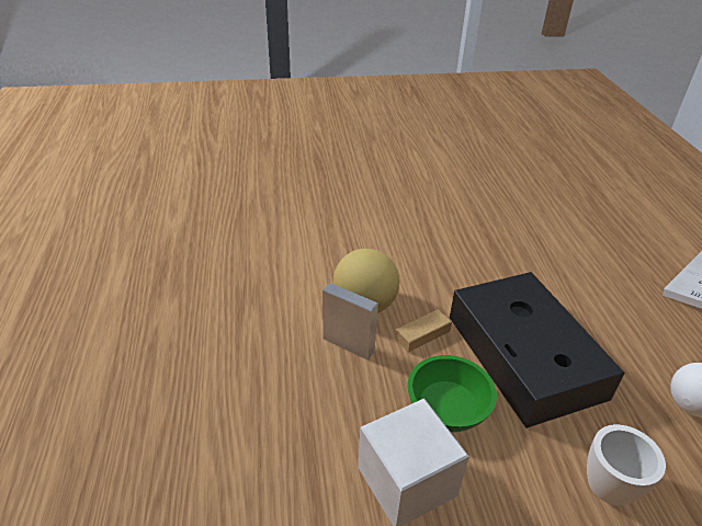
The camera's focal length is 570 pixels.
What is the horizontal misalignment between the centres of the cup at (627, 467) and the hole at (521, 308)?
About 0.161 m.

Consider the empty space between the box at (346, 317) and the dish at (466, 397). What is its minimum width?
About 0.048 m.

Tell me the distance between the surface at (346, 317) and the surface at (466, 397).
About 0.127 m.

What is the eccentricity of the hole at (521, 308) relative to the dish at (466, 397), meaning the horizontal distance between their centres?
About 0.113 m.

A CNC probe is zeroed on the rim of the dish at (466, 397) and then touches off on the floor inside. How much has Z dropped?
About 0.021 m.

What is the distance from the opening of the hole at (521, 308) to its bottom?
About 0.007 m.

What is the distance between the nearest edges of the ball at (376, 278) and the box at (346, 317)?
About 0.017 m.

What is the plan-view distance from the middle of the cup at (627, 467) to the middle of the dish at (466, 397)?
About 0.138 m.

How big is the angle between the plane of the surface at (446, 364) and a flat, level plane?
About 70°.

